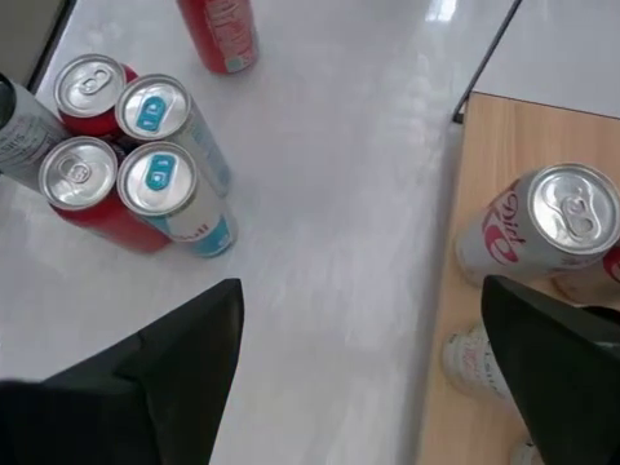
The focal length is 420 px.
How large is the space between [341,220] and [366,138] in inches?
3.56

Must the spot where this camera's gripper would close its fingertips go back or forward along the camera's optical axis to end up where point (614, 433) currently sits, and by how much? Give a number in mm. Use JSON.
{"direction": "back", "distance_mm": 45}

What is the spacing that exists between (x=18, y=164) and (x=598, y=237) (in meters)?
0.37

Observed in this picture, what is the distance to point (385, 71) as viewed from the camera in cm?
44.6

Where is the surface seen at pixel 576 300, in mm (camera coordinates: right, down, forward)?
(212, 54, 326)

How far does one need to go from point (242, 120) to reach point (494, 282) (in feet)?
1.23

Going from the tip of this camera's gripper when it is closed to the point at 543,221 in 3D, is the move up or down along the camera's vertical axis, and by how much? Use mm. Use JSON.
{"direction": "up", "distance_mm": 24}

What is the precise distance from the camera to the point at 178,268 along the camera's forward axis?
15.60 inches

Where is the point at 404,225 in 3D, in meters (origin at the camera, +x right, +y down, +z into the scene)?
(0.092, -0.007, 0.401)

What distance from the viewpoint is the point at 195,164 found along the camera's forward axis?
27.8cm

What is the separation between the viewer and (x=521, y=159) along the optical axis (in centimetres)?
36.5

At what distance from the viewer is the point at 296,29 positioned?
0.46m

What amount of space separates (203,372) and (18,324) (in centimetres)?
39.8

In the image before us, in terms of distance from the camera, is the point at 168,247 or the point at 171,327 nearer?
the point at 171,327

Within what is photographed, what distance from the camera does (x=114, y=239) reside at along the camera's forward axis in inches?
13.41

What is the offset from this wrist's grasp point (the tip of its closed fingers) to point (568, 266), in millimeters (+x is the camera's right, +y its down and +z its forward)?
(134, 1, 123)

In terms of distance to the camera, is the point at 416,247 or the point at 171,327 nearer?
the point at 171,327

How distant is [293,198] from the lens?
0.41 meters

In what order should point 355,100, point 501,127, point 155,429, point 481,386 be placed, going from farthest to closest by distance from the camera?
point 355,100, point 501,127, point 481,386, point 155,429

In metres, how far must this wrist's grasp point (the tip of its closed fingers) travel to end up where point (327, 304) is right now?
0.28

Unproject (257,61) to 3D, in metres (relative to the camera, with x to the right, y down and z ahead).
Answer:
(-0.056, -0.185, 0.453)

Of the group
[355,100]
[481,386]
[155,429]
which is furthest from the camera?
[355,100]

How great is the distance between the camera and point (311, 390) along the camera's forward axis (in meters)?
0.36

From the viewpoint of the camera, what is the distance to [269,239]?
40.1 cm

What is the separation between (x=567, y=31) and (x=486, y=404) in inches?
16.17

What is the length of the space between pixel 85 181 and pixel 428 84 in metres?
0.34

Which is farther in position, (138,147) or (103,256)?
(103,256)
